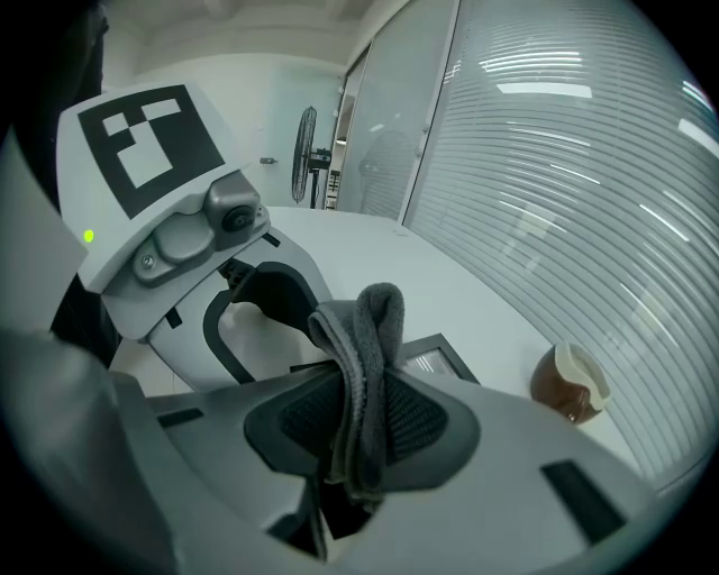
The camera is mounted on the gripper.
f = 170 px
In this photo, of the surface at (428, 200) and the surface at (428, 320), the one closer to the camera is the surface at (428, 320).
In this photo, of the surface at (327, 156) and the surface at (240, 192), the one closer to the camera is the surface at (240, 192).
In this photo, of the surface at (397, 332) and the surface at (437, 166), the one closer to the camera is the surface at (397, 332).
In this image, the depth of the surface at (408, 361) is roughly 14.1 centimetres.
